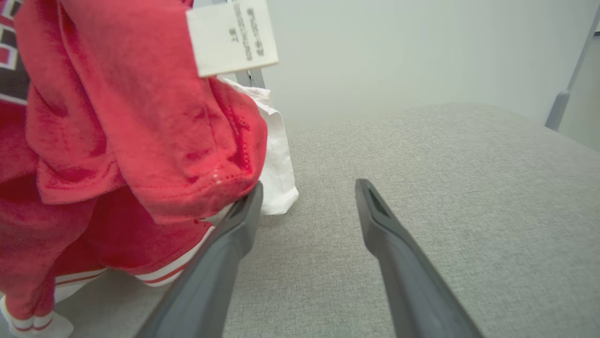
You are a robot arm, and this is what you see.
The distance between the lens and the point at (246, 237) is 84 millimeters.
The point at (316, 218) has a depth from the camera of 244 millimeters.
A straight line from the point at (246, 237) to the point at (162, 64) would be 72 millimeters long.
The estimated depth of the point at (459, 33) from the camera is 627 millimeters.
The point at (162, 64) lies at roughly 86 millimeters from the camera.
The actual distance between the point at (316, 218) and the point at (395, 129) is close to 230 millimeters.
